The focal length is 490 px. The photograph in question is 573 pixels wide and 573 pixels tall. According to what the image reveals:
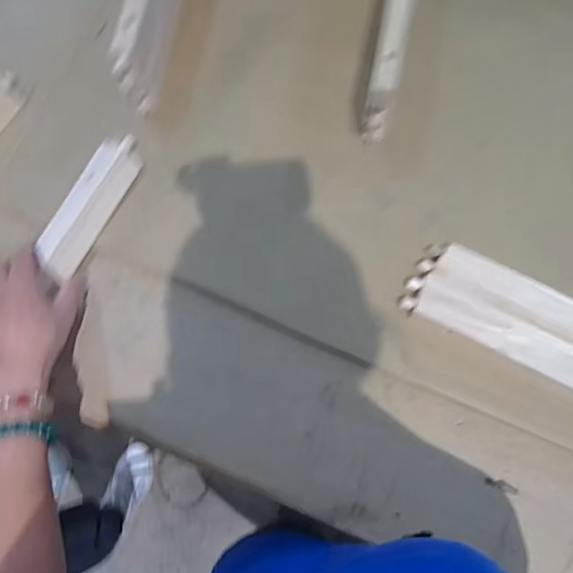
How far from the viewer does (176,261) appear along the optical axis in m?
0.520

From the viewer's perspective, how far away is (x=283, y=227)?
540 mm

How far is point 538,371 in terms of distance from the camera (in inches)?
17.78

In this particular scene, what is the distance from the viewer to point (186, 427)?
0.463 meters

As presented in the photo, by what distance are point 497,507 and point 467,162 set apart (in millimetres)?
355

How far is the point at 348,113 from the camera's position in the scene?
583 millimetres

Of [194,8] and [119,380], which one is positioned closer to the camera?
[119,380]

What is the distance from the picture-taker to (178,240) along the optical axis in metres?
0.526

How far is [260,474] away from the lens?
45.4 cm

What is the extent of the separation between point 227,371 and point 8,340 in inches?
7.75

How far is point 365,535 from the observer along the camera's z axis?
0.421 m

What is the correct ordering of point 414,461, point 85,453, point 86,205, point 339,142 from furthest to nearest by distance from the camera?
1. point 85,453
2. point 339,142
3. point 86,205
4. point 414,461

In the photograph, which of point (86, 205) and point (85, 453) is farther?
point (85, 453)

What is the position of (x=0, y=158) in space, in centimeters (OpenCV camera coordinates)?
(-32.2, -14.0, 56.2)

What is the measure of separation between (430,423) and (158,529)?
895 millimetres

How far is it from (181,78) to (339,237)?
263mm

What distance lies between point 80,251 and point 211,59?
277 millimetres

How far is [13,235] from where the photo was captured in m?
0.534

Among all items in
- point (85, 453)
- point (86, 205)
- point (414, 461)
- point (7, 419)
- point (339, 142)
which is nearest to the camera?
point (7, 419)

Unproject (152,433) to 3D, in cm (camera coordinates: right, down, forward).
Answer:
(-13.0, 14.5, 46.0)

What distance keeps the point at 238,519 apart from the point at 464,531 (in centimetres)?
80.3

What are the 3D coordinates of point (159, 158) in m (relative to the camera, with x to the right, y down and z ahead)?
(-0.138, -0.135, 0.544)

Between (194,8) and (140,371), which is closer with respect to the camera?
(140,371)
